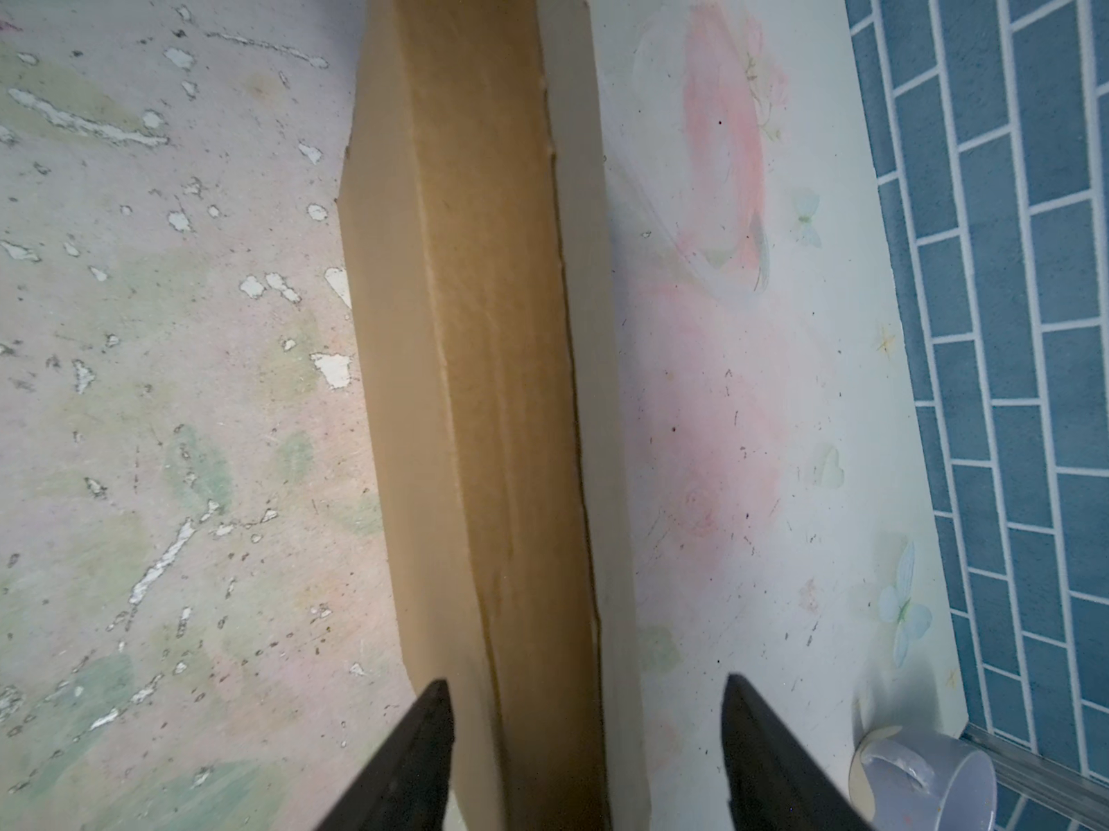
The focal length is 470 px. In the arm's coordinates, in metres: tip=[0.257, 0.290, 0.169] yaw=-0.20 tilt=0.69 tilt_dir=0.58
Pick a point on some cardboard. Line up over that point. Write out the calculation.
Cardboard: at (446, 203)
Where the gripper would land: (410, 544)
Offset right in the image ≈ -0.027 m (measured parallel to the ground, though from here the point appears right of the landing spot)
Offset up in the image ≈ 0.087 m
Image right, in the arm's axes = (cos(yaw), sin(yaw)) = (cos(-0.20), sin(-0.20)) = (0.980, -0.199)
Image up, in the arm's axes = (-sin(yaw), cos(yaw)) = (0.199, 0.980)
Move = offset right × image right + offset up × image up = -0.027 × (0.980, -0.199) + 0.087 × (0.199, 0.980) = (-0.009, 0.091) m
Goal = tip + move = (0.257, 0.290) + (-0.009, 0.091) = (0.248, 0.381) m
Distance to move = √((-0.009)² + 0.091²) = 0.091 m
Lined up before the move (within 0.02 m)? 0.091 ≥ 0.02, so no
